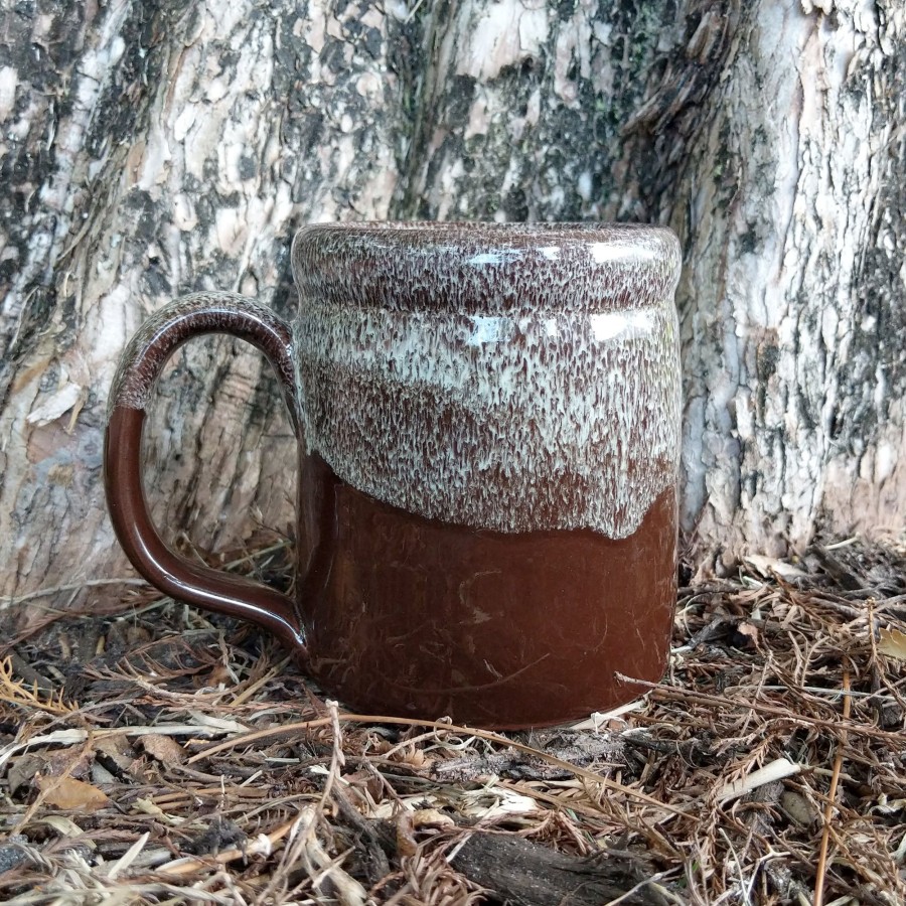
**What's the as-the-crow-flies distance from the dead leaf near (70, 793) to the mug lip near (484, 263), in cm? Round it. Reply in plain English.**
Around 15 cm, point to point.

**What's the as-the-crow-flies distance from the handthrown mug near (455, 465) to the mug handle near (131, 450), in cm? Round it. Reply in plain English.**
Around 8 cm, point to point.

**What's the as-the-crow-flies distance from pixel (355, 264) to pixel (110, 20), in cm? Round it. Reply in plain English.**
Around 11 cm, point to point.

